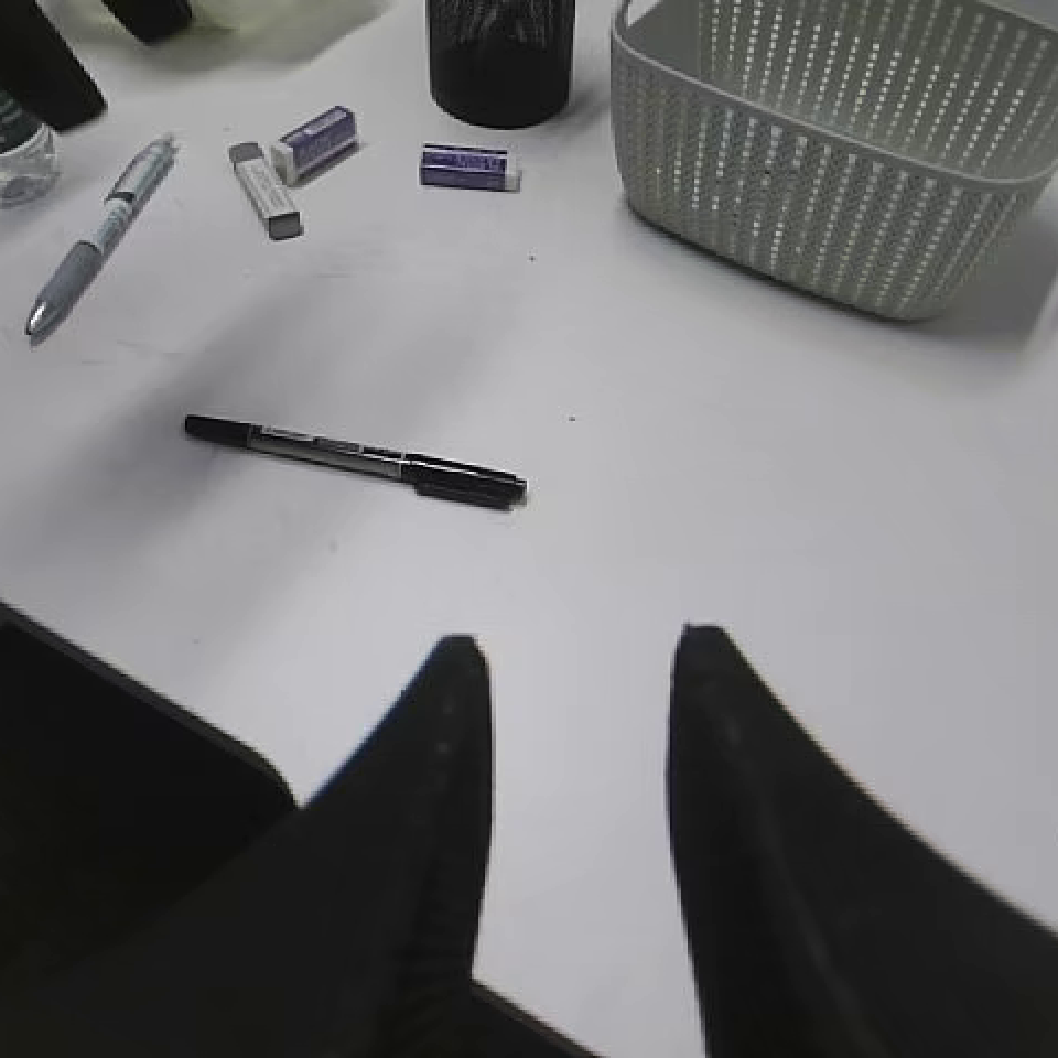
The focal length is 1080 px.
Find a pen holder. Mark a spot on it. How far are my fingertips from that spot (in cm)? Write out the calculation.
Where the fingertips would meet: pixel (589, 715), depth ≈ 12.1 cm
Pen holder: pixel (501, 54), depth ≈ 54.8 cm
Ahead = object depth - fingertip depth = 54.8 - 12.1 = 42.7 cm
Right of the fingertips ≈ -4.8 cm
Down from the fingertips ≈ -24.5 cm
Straight-line distance = sqrt(ahead^2 + right^2 + down^2) = sqrt(42.7^2 + (-4.8)^2 + (-24.5)^2) = 49.5 cm
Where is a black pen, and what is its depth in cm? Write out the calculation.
Pixel: (444, 479)
Edge pixels: (187, 431), (525, 494)
Apparent size = sqrt((525 - 187)^2 + (494 - 431)^2) = 344 px
Physical size ≈ 13.6 cm
Distance = focal length * physical size / apparent size = 1080 * 13.6 / 344 = 42.7 cm
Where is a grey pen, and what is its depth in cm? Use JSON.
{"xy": [87, 258], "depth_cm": 47.7}
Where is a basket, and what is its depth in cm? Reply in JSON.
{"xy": [854, 148], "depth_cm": 43.7}
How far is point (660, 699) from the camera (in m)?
0.37
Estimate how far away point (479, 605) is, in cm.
39.2
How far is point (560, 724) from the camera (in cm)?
36.5
